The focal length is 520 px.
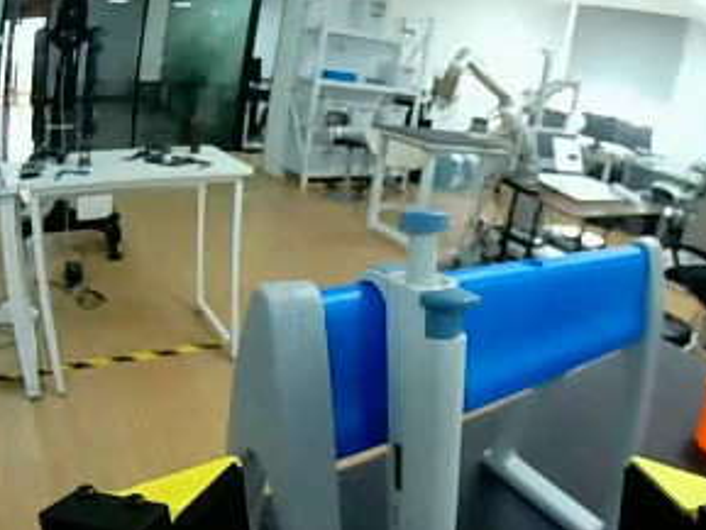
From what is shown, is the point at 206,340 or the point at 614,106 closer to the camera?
the point at 206,340

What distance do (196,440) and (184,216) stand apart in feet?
7.562

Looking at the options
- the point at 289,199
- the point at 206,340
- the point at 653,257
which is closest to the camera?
the point at 653,257

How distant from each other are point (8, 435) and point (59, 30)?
205.2 centimetres

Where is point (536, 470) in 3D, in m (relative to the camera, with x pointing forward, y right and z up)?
(0.479, 0.183, -0.212)

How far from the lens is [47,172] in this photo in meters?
1.453

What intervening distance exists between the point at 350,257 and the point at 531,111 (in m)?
1.473

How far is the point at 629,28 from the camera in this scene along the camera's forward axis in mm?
4925

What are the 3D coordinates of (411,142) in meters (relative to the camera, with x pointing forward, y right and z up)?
(3.155, 0.353, 0.760)

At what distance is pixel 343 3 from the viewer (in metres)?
4.468

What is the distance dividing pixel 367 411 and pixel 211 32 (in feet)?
19.302

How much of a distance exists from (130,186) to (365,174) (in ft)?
11.512

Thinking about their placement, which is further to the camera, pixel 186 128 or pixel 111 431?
pixel 186 128

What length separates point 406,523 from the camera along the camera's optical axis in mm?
198

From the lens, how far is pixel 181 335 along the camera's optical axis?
6.878ft

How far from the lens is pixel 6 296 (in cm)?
219.9

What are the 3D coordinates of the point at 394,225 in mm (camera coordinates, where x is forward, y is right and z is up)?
(3921, 313, 295)

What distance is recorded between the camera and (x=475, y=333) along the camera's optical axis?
234 millimetres

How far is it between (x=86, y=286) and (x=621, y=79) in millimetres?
5655

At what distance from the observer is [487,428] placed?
1.786ft

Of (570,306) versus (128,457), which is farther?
(128,457)

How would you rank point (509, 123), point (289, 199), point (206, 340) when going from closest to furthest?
point (206, 340) < point (509, 123) < point (289, 199)

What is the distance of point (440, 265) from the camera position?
3223mm
